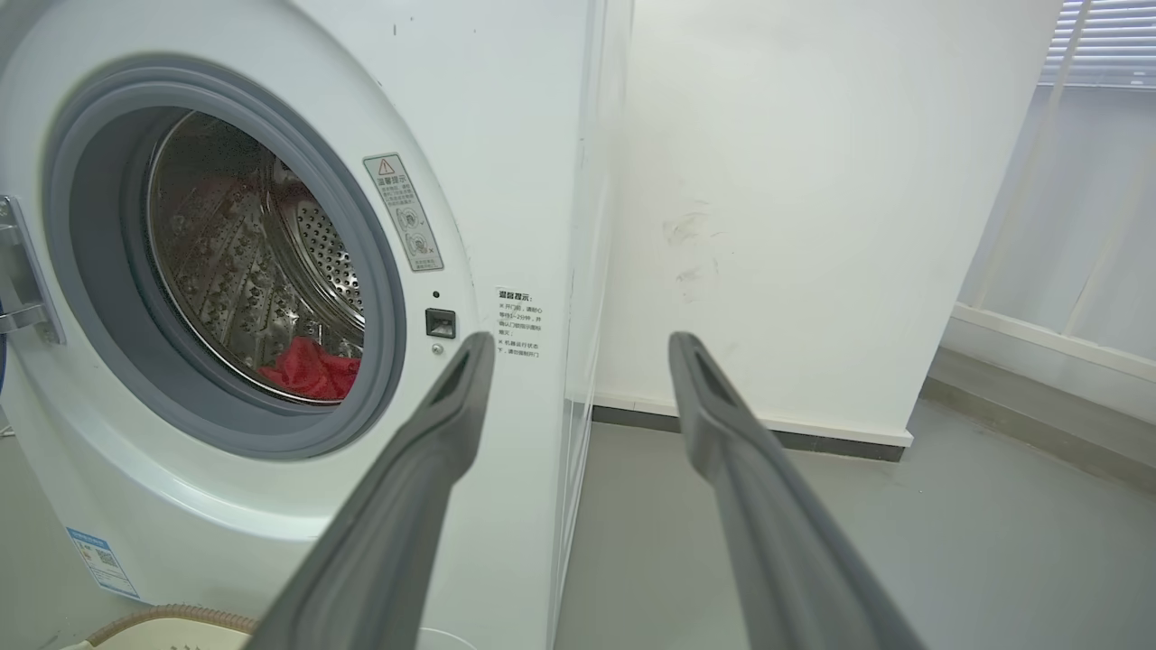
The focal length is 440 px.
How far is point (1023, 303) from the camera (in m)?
1.193
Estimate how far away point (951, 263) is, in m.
0.802
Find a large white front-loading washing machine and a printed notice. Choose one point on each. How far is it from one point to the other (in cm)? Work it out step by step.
Large white front-loading washing machine: pixel (322, 105), depth ≈ 28.8 cm
Printed notice: pixel (519, 337), depth ≈ 31.1 cm
Offset in the image plane ≈ 20.0 cm
Depth offset = 31.1 - 28.8 = 2.3 cm
Straight-line distance = √(offset in the image plane² + depth offset²) = √(20.0² + 2.3²) = 20.1 cm
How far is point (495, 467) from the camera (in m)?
0.359
